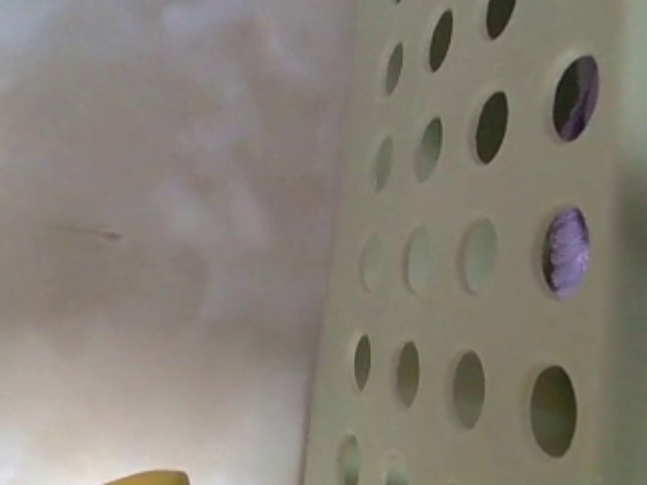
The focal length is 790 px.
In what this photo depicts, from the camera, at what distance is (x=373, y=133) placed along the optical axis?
0.400 ft

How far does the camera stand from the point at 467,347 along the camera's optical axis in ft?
0.257

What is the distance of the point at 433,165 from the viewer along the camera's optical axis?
10.0 centimetres

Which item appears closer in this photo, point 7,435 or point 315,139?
point 7,435

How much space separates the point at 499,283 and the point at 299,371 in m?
0.068

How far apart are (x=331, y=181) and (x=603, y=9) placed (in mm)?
79

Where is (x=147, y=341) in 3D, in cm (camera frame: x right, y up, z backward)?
(-2.8, -1.6, -12.7)

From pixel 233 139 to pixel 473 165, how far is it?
0.195 ft

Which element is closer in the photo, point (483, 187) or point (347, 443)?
point (483, 187)

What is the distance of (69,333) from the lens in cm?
12.3

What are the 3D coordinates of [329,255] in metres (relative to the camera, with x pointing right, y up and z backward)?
(0.001, -0.002, -0.139)

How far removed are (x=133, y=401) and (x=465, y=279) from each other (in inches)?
2.61

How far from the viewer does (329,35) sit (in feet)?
0.463

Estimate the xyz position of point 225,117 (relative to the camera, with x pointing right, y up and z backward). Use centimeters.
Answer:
(-1.6, 2.1, -13.3)

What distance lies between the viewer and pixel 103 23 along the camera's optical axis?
12.6 cm

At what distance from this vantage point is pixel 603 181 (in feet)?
0.200

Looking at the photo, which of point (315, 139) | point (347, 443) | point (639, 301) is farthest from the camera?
point (315, 139)

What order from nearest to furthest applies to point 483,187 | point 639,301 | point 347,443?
1. point 639,301
2. point 483,187
3. point 347,443

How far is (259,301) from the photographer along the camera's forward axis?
0.134m

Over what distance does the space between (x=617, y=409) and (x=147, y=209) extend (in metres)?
0.088

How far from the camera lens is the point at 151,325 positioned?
12.7 cm

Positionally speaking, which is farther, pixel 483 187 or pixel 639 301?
pixel 483 187
